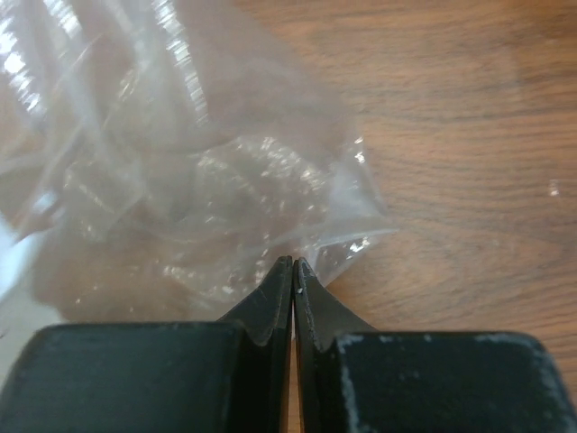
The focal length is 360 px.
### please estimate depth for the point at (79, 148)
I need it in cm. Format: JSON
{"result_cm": 17}

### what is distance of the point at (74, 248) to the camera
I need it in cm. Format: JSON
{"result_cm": 18}

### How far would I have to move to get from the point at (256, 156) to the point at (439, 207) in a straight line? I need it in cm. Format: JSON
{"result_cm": 9}

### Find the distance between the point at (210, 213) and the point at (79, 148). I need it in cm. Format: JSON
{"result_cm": 7}

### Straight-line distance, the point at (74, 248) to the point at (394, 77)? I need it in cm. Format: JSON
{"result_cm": 18}

